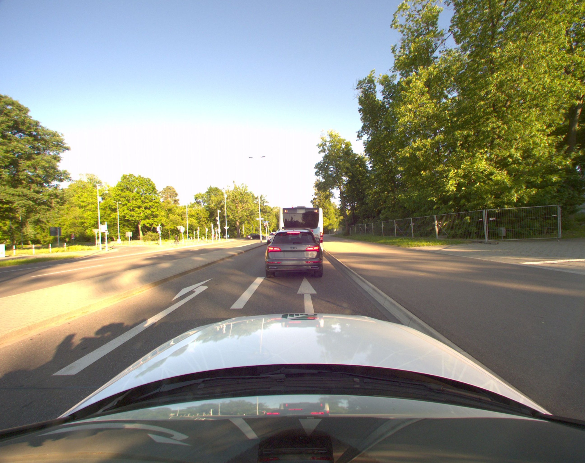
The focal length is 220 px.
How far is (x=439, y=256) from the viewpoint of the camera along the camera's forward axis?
910 centimetres

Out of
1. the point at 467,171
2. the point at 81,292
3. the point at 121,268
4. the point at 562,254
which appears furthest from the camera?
the point at 467,171

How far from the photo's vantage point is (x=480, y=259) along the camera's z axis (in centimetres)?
801

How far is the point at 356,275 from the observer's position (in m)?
6.67

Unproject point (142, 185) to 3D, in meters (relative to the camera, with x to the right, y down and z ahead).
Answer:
(-47.29, -13.60, 67.39)

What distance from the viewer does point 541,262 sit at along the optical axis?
22.4 feet

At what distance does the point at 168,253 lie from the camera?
18.1 meters

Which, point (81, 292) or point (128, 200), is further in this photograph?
point (128, 200)

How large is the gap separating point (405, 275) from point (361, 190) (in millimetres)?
35687

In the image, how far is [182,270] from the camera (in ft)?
27.4

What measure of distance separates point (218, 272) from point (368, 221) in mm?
31285

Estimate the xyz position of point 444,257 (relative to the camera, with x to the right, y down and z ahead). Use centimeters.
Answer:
(593, 109, 880)

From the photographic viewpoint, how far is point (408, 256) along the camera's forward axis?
9.91 metres

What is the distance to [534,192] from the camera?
42.1ft

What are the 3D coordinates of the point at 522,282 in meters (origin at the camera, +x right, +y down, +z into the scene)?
(4.95, 1.12, 4.79)

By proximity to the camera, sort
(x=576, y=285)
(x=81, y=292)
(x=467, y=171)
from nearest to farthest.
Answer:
(x=576, y=285) < (x=81, y=292) < (x=467, y=171)

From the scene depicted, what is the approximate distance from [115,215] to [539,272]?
84.5 m

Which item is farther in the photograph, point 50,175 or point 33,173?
point 50,175

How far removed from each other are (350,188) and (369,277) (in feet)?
121

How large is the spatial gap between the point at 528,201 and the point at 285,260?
51.6 feet

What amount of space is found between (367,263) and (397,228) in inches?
715

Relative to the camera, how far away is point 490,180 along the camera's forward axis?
51.2 ft

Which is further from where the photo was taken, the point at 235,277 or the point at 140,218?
the point at 140,218
